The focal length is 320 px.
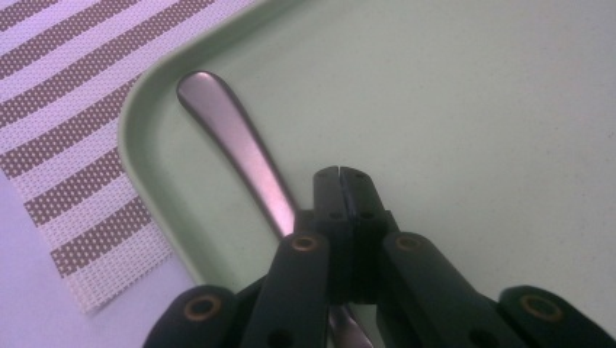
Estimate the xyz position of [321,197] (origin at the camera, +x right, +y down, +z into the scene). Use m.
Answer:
(0.004, 0.006, 0.083)

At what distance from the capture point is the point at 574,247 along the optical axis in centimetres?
11.2

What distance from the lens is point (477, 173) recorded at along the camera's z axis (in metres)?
0.12

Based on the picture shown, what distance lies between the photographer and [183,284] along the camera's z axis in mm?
110

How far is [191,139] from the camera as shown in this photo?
0.396ft

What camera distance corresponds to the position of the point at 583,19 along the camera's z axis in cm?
13.9

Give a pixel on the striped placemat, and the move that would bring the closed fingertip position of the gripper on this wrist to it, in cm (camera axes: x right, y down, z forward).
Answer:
[66, 94], offset (-11.0, -4.0, 1.6)

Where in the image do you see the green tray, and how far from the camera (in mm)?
(465, 94), 128 mm

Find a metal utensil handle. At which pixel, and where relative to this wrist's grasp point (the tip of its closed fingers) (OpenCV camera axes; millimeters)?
[231, 138], offset (-38, -21, 5)

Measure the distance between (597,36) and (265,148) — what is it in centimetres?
15.2

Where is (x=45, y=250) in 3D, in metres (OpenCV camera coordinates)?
(-0.095, 0.027, 0.113)

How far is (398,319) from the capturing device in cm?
6.2

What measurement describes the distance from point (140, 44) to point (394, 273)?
14.0 centimetres

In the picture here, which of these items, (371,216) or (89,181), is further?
(89,181)

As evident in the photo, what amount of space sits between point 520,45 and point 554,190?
2.52 inches

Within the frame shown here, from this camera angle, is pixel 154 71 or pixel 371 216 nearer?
pixel 371 216

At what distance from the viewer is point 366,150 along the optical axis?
4.76 inches

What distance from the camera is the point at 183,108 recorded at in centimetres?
12.3

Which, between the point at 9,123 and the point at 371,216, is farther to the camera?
the point at 9,123

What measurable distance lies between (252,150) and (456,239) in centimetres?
8.1
